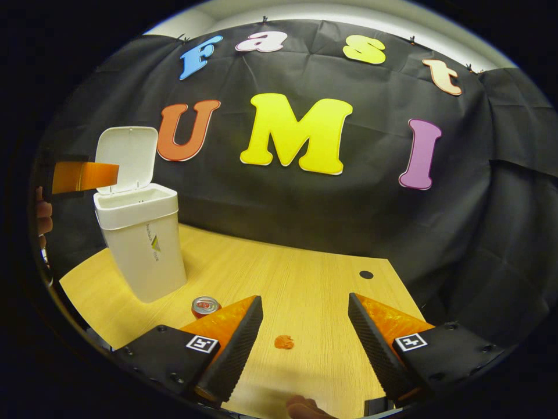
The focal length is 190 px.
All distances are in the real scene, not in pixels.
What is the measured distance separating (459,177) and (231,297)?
923mm

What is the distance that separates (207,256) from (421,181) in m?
0.781

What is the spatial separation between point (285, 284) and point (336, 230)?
0.306 meters

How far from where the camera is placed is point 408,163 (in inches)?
20.15

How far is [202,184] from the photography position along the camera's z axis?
67.1 cm

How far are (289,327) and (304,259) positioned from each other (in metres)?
0.286

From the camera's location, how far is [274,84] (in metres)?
0.514

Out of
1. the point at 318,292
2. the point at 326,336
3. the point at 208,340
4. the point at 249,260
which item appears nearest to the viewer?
the point at 208,340

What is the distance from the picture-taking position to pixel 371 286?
0.455 meters

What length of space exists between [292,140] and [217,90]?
1.275ft

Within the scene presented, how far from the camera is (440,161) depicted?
473 mm

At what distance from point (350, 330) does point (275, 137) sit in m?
0.653

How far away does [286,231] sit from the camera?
26.73 inches

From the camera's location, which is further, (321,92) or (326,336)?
(321,92)

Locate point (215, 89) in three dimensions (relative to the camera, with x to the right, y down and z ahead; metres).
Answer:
(-0.265, -0.519, 0.544)

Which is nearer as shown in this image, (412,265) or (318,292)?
(318,292)

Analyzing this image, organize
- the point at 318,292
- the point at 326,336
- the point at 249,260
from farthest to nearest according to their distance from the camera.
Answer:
the point at 249,260
the point at 318,292
the point at 326,336

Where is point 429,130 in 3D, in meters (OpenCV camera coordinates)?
(0.523, -0.335, 0.444)

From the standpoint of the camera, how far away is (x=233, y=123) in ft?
1.924

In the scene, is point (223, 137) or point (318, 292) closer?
point (318, 292)

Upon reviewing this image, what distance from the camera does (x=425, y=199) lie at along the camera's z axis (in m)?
0.541

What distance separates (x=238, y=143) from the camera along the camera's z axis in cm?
60.3

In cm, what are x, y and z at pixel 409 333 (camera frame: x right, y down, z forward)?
(6.6, 7.6, 5.9)
